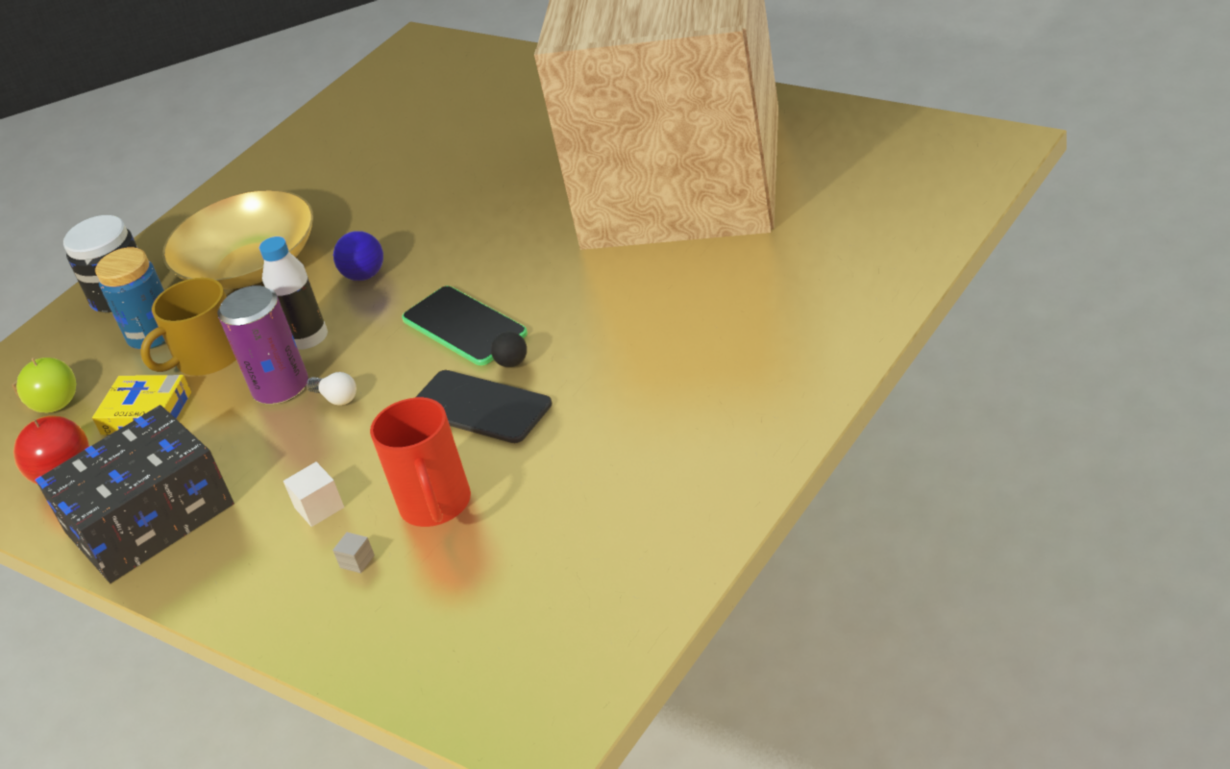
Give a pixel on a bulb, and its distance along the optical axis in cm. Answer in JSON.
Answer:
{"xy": [333, 387], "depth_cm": 175.6}

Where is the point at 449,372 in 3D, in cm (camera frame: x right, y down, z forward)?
(-18.2, -1.3, 177.7)

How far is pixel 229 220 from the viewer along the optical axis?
2.07 metres

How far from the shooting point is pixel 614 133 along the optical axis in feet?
5.96

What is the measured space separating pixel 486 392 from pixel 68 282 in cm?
198.3

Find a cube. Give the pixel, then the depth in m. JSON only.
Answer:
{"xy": [313, 494], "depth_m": 1.620}

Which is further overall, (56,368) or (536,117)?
(536,117)

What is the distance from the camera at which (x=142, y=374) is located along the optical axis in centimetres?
189.2

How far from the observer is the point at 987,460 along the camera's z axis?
253.7cm

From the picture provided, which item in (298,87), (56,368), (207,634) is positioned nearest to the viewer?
(207,634)

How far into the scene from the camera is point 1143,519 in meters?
2.39

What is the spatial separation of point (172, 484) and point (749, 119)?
0.73 metres

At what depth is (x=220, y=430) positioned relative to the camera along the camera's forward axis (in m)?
1.78

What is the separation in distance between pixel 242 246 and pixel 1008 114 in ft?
5.88

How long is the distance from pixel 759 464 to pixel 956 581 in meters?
0.88

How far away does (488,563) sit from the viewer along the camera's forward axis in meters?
1.55

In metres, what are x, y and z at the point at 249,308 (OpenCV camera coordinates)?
(-0.392, -0.082, 1.738)

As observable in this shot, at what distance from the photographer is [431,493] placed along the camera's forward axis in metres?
1.53

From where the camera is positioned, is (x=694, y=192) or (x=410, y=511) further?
(x=694, y=192)
